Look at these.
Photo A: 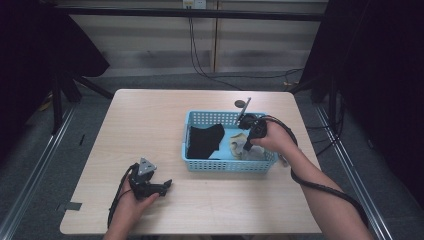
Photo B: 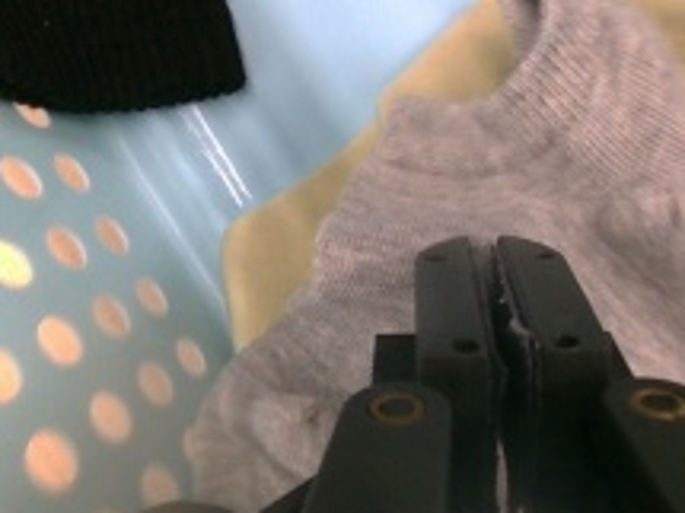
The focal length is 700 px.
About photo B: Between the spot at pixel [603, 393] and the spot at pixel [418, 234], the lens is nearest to the spot at pixel [603, 393].
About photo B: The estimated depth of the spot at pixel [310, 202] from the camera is 15.7 cm.
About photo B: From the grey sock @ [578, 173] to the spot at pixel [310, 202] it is 6.6 cm.
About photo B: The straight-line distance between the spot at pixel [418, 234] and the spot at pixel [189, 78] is 7.0 cm.
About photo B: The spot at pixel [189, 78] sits 15.4 cm from the camera.
